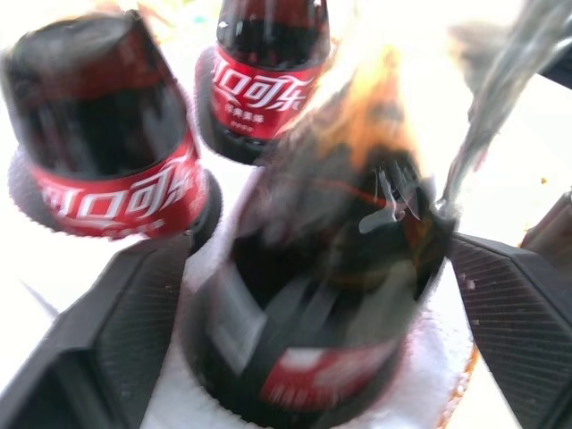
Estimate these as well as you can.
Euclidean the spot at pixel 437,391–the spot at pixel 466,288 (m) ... 0.030
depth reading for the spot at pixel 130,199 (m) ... 0.101
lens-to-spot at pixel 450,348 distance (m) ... 0.100
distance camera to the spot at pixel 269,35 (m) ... 0.133
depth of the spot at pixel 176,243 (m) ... 0.087
